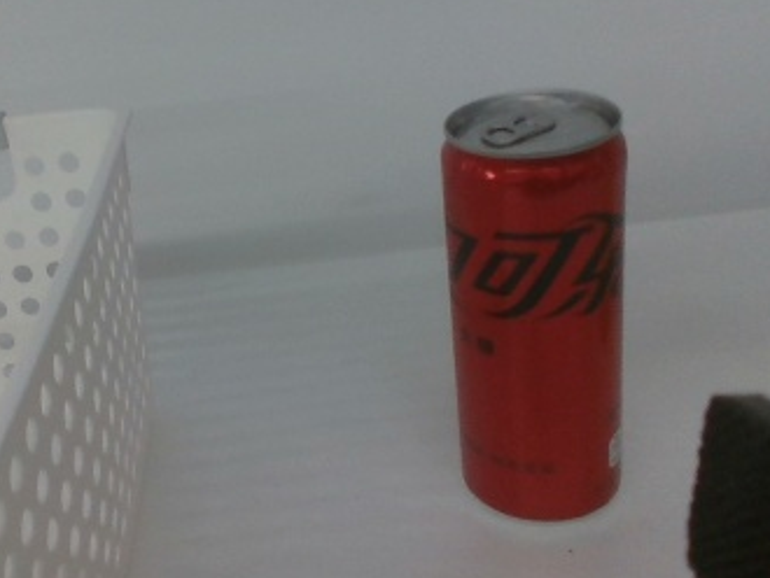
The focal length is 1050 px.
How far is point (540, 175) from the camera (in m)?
0.31
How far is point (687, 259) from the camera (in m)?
0.53
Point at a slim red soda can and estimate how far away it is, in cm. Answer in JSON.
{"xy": [533, 152], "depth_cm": 31.1}
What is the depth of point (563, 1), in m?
0.57
